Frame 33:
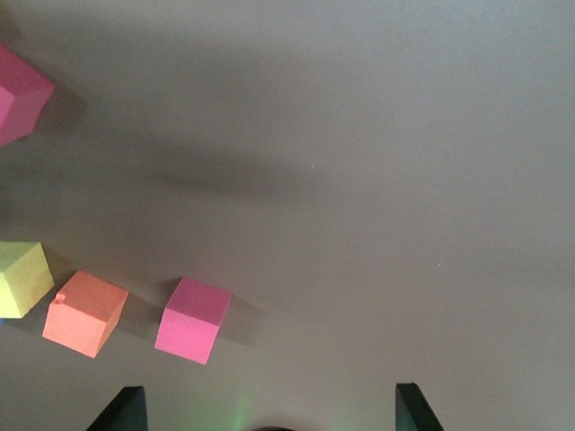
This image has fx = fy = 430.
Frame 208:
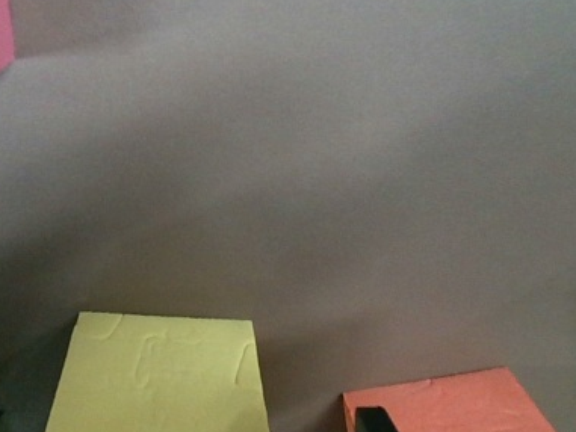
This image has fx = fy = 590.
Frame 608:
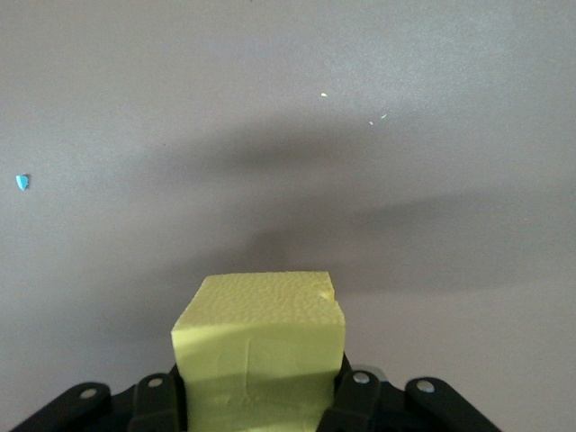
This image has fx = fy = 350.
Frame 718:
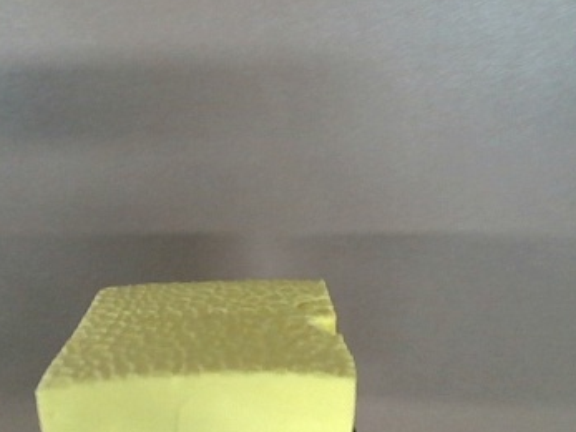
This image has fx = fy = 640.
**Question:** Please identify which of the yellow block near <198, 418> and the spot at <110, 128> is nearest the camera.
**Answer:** yellow block near <198, 418>

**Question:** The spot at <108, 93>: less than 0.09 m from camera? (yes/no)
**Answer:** No.

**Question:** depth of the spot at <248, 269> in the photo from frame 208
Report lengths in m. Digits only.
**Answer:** 0.196

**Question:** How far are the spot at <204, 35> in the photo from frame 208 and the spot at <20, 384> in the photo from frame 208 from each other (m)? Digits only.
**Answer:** 0.141

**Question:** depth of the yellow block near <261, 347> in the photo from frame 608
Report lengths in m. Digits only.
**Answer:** 0.113

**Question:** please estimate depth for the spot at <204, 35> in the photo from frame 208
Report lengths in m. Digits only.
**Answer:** 0.162

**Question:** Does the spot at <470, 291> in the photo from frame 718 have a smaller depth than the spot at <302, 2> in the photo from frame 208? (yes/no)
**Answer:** No.

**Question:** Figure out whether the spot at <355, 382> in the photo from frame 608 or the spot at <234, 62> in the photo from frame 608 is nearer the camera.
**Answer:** spot at <355, 382> in the photo from frame 608

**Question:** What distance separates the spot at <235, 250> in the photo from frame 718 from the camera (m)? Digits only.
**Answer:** 0.245

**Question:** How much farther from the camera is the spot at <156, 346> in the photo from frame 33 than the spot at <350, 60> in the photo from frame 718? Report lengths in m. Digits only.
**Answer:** 0.233

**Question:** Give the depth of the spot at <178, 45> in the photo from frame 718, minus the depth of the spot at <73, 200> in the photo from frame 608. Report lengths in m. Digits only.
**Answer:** -0.048

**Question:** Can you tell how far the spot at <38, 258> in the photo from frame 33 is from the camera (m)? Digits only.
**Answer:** 0.485

